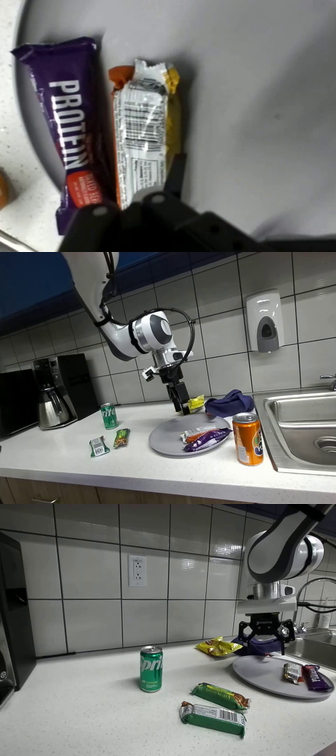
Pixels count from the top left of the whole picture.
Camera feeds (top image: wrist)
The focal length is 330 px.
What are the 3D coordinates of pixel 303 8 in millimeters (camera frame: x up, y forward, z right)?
(67, 178, 77)

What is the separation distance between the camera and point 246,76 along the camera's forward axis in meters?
0.203

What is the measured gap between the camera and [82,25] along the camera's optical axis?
220 mm

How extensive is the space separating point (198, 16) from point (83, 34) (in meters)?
0.077

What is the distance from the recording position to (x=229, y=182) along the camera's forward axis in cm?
23.6

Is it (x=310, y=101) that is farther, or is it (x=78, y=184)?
(x=78, y=184)

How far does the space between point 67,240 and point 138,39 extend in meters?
0.146

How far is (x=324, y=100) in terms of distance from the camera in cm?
19.4

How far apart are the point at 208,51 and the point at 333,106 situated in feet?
0.281

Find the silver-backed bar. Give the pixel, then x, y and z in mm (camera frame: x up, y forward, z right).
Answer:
(142, 136), at (-6, 209, -15)

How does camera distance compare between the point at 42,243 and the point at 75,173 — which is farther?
the point at 42,243

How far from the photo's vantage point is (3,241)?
329 mm

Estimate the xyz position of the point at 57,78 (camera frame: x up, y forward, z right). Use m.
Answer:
(0.030, 0.216, -0.068)

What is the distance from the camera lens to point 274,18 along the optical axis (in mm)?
185

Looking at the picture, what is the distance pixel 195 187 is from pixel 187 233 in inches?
6.19

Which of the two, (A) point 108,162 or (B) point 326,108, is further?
(A) point 108,162

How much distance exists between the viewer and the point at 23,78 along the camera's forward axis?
0.235 m

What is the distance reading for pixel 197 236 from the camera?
87mm
